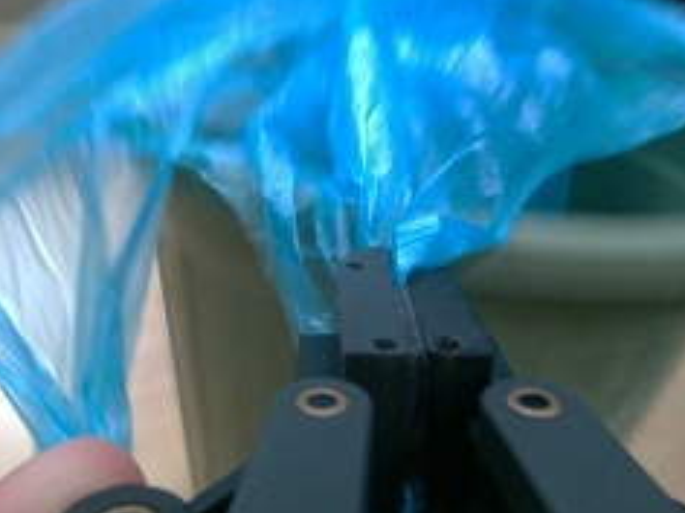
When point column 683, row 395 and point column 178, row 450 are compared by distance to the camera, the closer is point column 178, row 450.
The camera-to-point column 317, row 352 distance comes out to eighty-nine millimetres.
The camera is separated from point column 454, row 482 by eighty-five millimetres.
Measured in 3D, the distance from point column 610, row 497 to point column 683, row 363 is four hundred twenty-six millimetres.
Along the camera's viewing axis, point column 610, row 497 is fifty-eight millimetres out.
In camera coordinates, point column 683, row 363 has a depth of four hundred twenty-seven millimetres.
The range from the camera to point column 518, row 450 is sixty-four millimetres.
